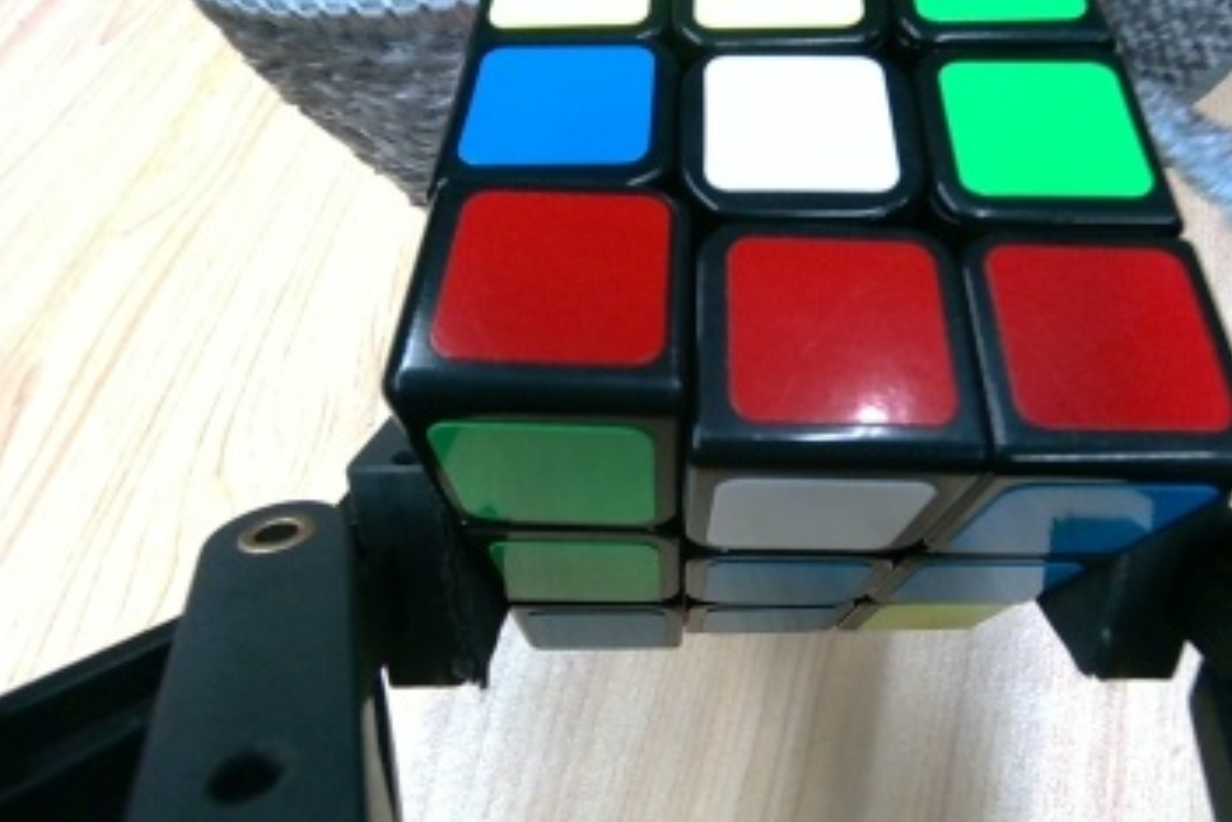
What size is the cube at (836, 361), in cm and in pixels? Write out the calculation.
Actual size ≈ 3.0 cm
Opposite edges: (836, 229), (836, 550)
Size in pixels = 550 − 229 = 321 px
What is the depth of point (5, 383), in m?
0.20
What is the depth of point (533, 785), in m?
0.14
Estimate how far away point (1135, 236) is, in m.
0.07
